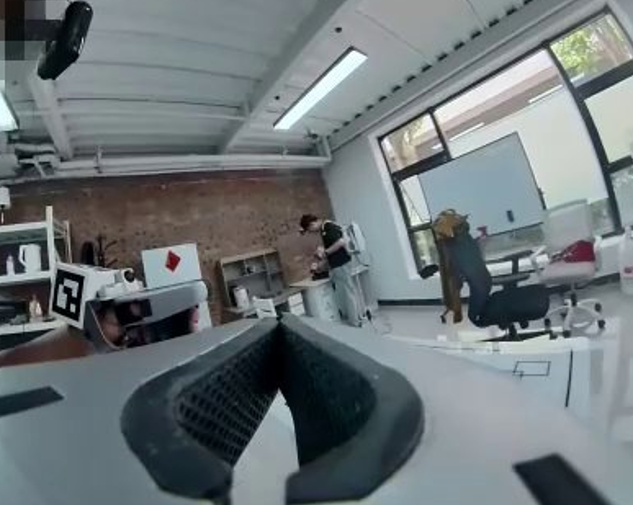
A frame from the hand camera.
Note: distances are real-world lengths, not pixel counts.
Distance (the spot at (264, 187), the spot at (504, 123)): 3.24 m
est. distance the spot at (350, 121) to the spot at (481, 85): 1.85 m
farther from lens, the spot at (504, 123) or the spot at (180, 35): The spot at (504, 123)
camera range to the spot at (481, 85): 2.31 m
